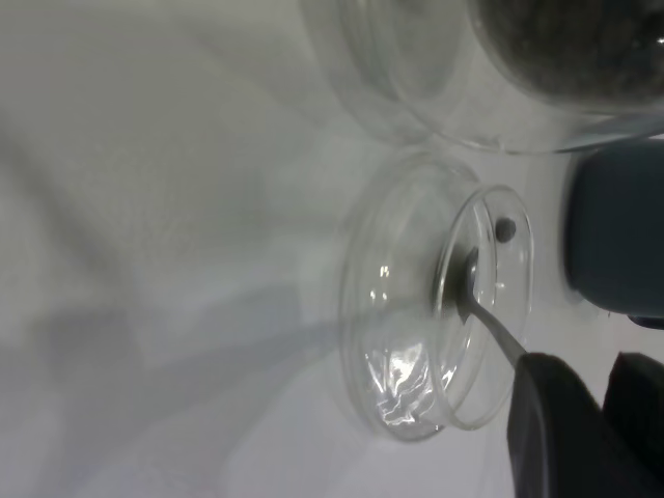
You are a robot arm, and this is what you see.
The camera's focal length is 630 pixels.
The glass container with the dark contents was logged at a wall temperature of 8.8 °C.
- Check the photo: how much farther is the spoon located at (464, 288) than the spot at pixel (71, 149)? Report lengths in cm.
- 11.5 cm
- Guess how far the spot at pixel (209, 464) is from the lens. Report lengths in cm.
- 14.6 cm
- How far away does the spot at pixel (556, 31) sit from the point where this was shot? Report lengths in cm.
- 14.4 cm
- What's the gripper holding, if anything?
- A metal spoon
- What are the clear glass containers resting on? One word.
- Table
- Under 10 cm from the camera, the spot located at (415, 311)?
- no
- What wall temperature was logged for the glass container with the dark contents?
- It was logged at 8.8 °C.
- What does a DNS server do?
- It translates domain names into IP addresses.
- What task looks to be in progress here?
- Scooping or stirring with a utensil
